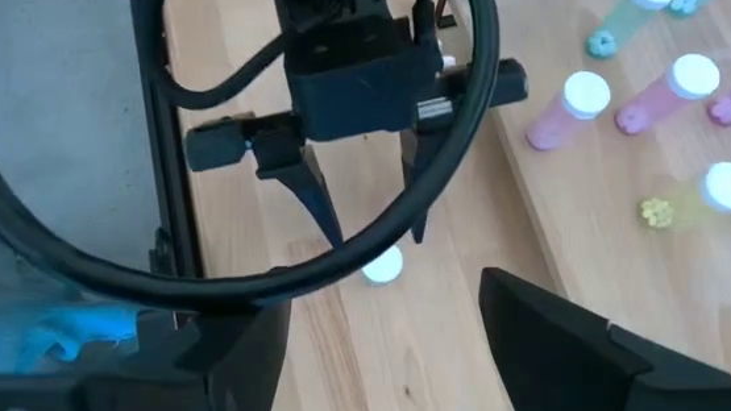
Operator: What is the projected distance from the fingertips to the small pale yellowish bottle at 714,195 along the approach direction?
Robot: 12.5 centimeters
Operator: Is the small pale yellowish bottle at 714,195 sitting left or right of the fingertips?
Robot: right
